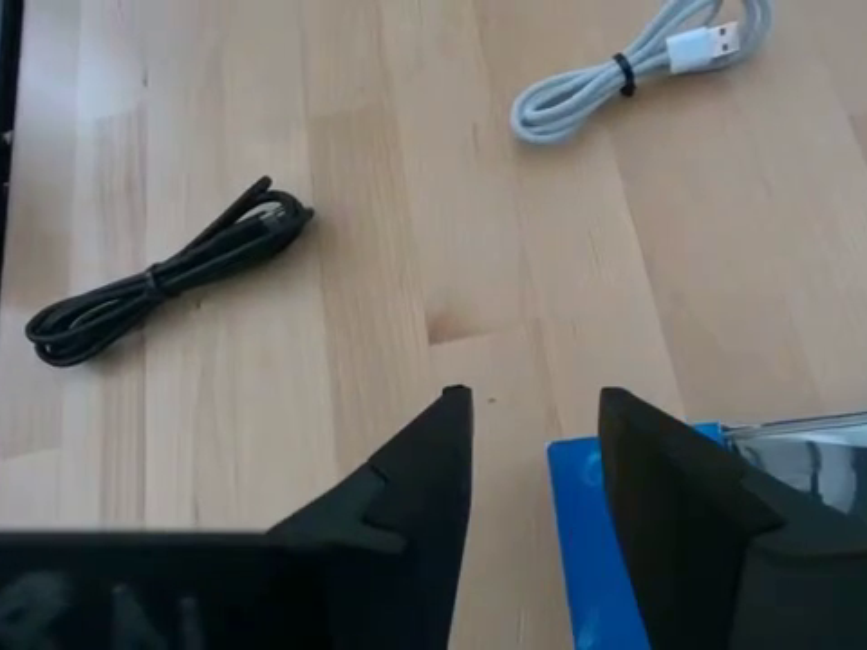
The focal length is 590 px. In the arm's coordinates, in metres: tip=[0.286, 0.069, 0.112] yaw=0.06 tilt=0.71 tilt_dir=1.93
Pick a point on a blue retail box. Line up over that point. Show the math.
Blue retail box: at (589, 542)
Where the gripper would land: (573, 453)
Error right in the image ≈ 0.004 m
Error up in the image ≈ -0.021 m
Image right, in the arm's axes = (cos(yaw), sin(yaw)) = (cos(0.06), sin(0.06)) = (0.998, 0.060)
Image up, in the arm's axes = (-sin(yaw), cos(yaw)) = (-0.060, 0.998)
Move = error right · image right + error up · image up = 0.004 · (0.998, 0.060) + (-0.021) · (-0.060, 0.998) = (0.005, -0.021) m
New position = tip + move = (0.286, 0.069) + (0.005, -0.021) = (0.291, 0.048) m
Length of the move = √(0.005² + (-0.021)²) = 0.022 m
Lined up to begin with (within 0.02 m)? 0.022 ≥ 0.02, so no
